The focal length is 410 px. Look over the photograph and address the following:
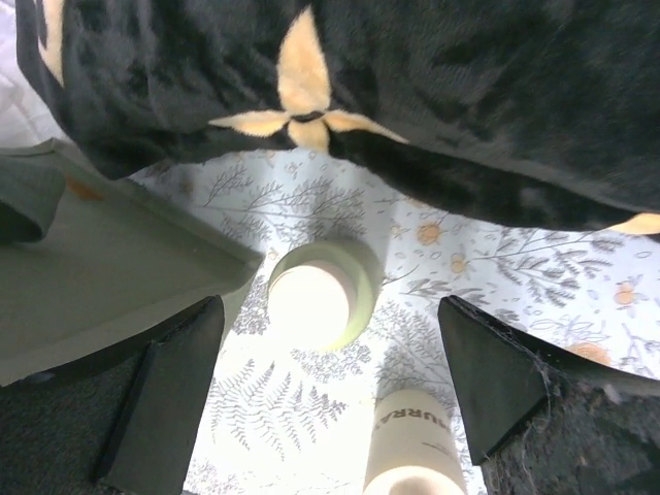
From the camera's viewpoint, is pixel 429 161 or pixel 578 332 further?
pixel 578 332

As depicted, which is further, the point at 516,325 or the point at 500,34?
the point at 516,325

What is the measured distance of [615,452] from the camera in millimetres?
58

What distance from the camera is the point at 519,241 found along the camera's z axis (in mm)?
347

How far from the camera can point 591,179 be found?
0.223m

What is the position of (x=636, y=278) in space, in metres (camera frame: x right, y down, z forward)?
(0.253, 0.022, 0.333)

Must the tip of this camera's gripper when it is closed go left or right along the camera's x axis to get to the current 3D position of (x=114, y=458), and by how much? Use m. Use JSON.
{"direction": "left", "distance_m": 0.041}

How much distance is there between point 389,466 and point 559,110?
0.723 feet

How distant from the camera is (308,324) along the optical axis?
219 mm

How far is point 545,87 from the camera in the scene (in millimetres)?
177

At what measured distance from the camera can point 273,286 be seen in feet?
0.732

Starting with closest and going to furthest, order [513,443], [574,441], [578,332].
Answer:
[574,441]
[513,443]
[578,332]

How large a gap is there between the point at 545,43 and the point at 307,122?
0.156 meters

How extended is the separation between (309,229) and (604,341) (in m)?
0.273

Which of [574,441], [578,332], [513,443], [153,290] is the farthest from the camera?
[578,332]

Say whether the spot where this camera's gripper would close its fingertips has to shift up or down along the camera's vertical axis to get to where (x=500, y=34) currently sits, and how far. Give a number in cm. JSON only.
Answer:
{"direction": "up", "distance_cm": 10.9}

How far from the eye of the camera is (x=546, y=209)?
26.0 centimetres

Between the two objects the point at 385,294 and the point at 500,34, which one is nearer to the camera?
the point at 500,34

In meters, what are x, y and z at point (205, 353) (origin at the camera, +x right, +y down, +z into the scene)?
(-0.041, 0.033, 0.130)

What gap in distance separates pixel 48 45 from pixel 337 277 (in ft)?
0.789

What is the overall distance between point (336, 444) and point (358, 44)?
1.121 ft

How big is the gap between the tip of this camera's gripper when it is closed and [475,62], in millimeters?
125

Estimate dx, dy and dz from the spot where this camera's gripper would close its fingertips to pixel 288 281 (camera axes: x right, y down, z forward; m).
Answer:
(-0.024, -0.003, 0.071)

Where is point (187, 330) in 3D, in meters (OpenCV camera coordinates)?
(-0.041, 0.022, 0.112)

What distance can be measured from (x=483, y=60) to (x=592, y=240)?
0.234 metres

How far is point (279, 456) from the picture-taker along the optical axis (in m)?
0.393

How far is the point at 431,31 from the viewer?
6.87 inches
